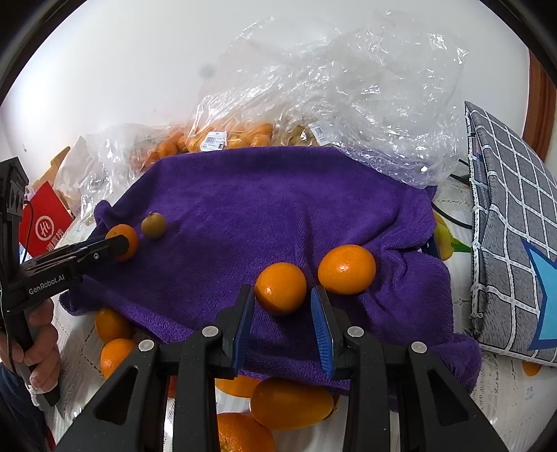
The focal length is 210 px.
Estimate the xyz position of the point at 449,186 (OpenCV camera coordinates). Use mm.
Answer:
(204, -63, 199)

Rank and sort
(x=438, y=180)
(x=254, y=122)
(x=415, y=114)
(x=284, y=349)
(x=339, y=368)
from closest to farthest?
(x=339, y=368) → (x=284, y=349) → (x=438, y=180) → (x=415, y=114) → (x=254, y=122)

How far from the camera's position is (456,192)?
0.624ft

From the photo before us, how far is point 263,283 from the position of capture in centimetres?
12.1

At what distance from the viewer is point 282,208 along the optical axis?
201mm

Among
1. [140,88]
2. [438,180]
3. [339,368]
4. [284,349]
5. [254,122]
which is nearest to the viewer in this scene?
[339,368]

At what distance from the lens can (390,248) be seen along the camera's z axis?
140mm

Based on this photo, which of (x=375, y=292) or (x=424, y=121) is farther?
(x=424, y=121)

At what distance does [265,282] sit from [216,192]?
15.8cm

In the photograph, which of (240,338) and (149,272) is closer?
(240,338)

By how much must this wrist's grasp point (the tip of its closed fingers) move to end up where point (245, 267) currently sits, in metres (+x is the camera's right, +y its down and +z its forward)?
(-0.030, -0.013, 0.032)

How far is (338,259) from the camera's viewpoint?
0.123 metres

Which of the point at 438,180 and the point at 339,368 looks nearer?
the point at 339,368

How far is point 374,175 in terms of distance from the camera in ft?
0.605

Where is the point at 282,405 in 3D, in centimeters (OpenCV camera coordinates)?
(0.0, 7.9, 7.8)

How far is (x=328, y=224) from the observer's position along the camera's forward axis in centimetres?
18.0

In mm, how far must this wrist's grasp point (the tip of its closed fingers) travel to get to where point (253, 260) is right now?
47

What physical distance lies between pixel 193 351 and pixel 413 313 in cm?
11.3

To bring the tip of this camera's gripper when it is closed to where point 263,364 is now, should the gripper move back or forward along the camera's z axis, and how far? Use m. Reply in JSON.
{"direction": "back", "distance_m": 0.044}

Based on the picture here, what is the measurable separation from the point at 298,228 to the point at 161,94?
1.545 feet

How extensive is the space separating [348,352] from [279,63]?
35.7 cm

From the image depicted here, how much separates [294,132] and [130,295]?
26.4 centimetres

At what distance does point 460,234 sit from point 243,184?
242 mm

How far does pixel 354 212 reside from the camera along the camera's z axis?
7.30 inches

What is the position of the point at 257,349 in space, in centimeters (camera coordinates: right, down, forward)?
(-1.5, 6.8, 11.7)

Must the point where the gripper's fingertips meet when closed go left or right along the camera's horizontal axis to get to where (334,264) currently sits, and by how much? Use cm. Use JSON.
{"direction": "right", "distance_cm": 3.0}

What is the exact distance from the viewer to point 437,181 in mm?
143
